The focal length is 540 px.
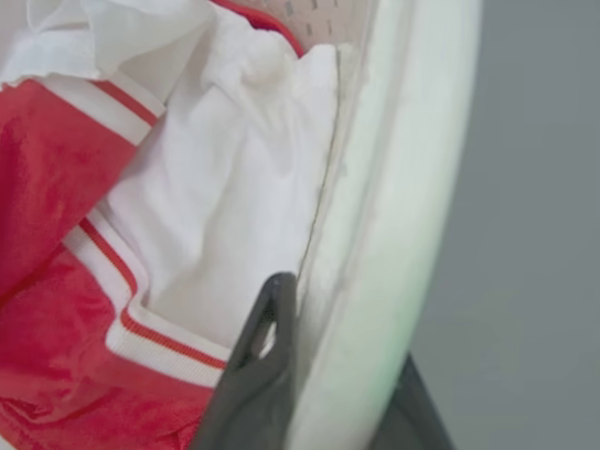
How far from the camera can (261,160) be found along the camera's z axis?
195 millimetres

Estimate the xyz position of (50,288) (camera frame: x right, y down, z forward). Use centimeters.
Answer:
(-8.5, 2.2, 18.5)

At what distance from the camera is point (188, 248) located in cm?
17.9

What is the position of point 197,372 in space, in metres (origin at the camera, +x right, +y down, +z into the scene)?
(-0.034, 0.049, 0.178)

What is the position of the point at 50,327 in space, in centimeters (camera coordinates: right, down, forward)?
(-8.4, 3.4, 18.3)

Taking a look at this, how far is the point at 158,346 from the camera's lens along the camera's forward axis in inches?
6.87

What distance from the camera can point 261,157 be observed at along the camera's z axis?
19.5 centimetres

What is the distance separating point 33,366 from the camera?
17.9 cm

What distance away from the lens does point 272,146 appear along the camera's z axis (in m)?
0.20

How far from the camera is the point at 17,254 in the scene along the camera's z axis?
17.8 centimetres

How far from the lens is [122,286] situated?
176mm

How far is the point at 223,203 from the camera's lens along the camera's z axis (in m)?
0.19
